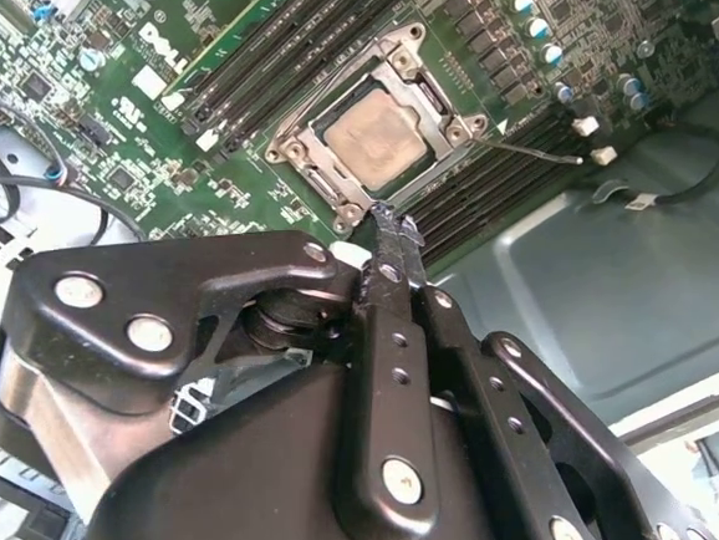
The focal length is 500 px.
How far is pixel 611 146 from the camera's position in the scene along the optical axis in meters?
0.262

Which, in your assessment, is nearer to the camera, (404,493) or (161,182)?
(404,493)

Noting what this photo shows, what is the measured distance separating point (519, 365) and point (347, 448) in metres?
0.056

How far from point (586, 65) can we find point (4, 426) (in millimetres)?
267

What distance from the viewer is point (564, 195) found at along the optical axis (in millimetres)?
278

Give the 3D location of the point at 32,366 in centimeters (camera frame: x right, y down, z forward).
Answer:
(-4.5, 1.3, 6.6)

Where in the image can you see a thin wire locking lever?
(539, 152)

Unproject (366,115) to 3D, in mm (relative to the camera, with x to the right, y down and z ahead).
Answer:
(3, -77, 245)

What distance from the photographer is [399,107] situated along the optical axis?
0.803 ft

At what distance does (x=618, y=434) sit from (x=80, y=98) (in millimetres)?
280

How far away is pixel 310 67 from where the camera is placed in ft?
0.778

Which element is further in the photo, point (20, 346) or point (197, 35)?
point (197, 35)

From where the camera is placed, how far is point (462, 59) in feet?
0.784

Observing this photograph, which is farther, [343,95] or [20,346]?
[343,95]

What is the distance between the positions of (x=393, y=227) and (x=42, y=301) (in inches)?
4.16

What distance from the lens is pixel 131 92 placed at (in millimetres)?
244

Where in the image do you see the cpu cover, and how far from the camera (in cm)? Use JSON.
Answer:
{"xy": [327, 177], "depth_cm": 26.5}

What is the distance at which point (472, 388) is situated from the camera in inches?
3.53

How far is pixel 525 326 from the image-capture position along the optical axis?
232 millimetres
